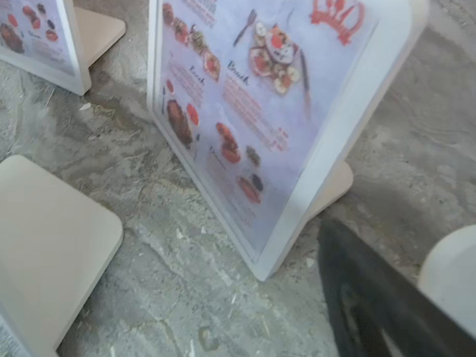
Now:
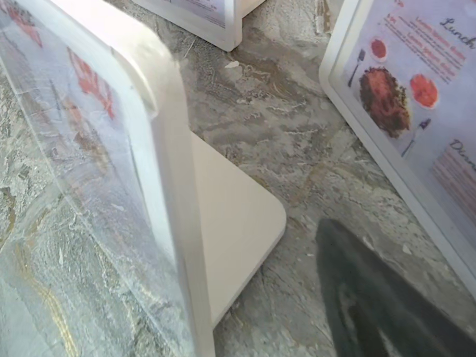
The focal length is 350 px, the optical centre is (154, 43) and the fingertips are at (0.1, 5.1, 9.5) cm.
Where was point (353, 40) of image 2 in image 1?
[158, 80]
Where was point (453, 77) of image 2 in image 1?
[201, 104]
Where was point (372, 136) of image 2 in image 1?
[180, 149]
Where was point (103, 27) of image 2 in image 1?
out of view
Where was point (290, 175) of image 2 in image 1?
[128, 193]
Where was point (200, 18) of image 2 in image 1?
[55, 70]
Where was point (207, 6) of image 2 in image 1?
[58, 60]
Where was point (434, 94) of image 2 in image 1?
[197, 116]
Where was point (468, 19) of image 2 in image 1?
[198, 66]
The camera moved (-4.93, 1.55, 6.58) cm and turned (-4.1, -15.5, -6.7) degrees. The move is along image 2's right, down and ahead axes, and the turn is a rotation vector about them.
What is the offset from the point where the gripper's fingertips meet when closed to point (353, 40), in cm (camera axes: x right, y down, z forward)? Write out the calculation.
Match in image 1: (158, 80)
Lens distortion: small
With the camera's turn undone = (158, 80) rotated by (4.1, 15.5, 6.7) degrees = (252, 62)
Shift in x = 252 - 353 = -101 px
Pixels from centre = 252 - 154 = 98 px
Depth = (focal length × move right - pixels from centre × move ahead) / shift = (350 × (-4.93) - 98 × 6.58) / (-101) = (-1725.5 - 644.84) / (-101) = -2370.34 / (-101) = 23.5 cm
Right of the camera = (x - centre x) × depth / focal length = (353 - 154) × 23.5 / 350 = 13.4 cm
Down from the camera = (y - centre y) × depth / focal length = (40 - 43) × 23.5 / 350 = -0.2 cm
Offset = (right, down, depth) - fingertips = (13.4, -0.2, 23.5) - (0.1, 5.1, 9.5) = (13.3, -5.3, 14.0) cm
If I closed now, would that point be between the fingertips? no
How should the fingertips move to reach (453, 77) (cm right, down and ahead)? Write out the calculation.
Match in image 1: (201, 104)
Lens distortion: small
With the camera's turn undone = (201, 104) rotated by (4.1, 15.5, 6.7) degrees = (296, 93)
Shift in x = 296 - 453 = -157 px
Pixels from centre = 296 - 154 = 142 px
Depth = (focal length × move right - pixels from centre × move ahead) / shift = (350 × (-4.93) - 142 × 6.58) / (-157) = (-1725.5 - 934.36) / (-157) = -2659.86 / (-157) = 16.9 cm
Right of the camera ≈ 14.6 cm
Down from the camera ≈ 1.5 cm
Offset = (right, down, depth) - fingertips = (14.6, 1.5, 16.9) - (0.1, 5.1, 9.5) = (14.5, -3.6, 7.4) cm
If I closed now, would that point be between the fingertips? no
